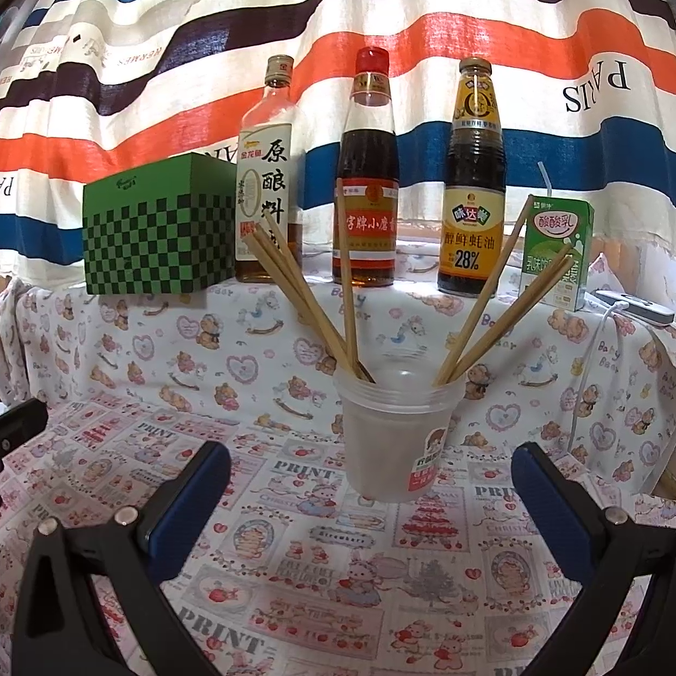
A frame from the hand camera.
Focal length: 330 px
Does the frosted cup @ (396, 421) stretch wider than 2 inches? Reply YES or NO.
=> YES
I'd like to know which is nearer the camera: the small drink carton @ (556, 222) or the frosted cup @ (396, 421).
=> The frosted cup
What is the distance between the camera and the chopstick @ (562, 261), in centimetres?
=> 18.2 centimetres
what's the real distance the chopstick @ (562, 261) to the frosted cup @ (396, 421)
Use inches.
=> 5.9 inches
